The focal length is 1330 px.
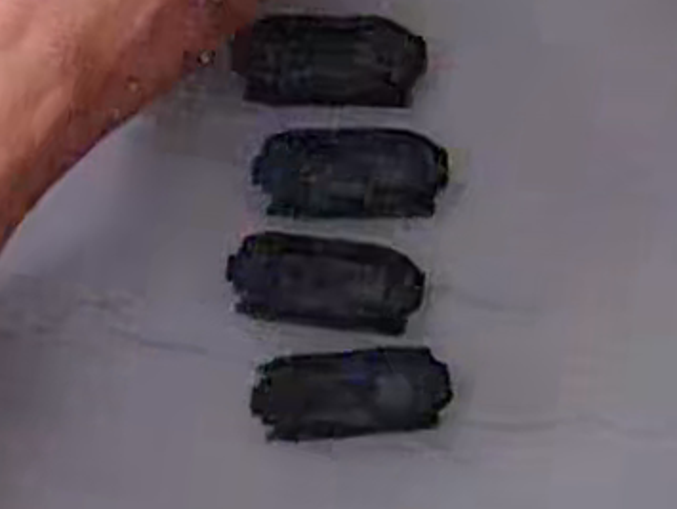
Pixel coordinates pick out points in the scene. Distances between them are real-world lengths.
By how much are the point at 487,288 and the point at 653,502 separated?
76 millimetres

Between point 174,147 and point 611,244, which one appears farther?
point 611,244

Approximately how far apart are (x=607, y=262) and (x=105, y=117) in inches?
6.36

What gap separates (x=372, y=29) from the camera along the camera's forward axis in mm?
355

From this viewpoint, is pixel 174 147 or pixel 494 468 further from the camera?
pixel 494 468

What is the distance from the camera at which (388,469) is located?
0.386 metres

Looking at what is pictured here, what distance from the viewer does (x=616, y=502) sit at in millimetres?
379

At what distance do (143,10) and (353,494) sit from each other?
0.159 metres

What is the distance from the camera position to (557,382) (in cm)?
38.7

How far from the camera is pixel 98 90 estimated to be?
0.298 meters

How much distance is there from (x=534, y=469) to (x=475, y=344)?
0.132 feet

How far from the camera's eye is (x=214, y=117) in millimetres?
351

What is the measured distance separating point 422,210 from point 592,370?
2.84 inches

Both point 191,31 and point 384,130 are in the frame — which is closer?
point 191,31

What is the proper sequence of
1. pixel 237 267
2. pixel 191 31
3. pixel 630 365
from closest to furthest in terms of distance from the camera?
pixel 191 31 → pixel 237 267 → pixel 630 365

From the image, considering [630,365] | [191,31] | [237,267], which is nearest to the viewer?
[191,31]

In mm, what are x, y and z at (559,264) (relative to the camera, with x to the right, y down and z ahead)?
(64, 3, 395)

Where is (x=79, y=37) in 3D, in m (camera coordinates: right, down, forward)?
(-0.058, -0.048, 0.294)

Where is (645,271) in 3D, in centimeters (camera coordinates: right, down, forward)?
(8.8, 0.5, 38.8)

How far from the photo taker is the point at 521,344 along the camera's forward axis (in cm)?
39.1

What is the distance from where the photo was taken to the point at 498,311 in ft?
1.291

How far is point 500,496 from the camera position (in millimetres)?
385

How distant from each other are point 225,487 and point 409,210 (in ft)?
0.311
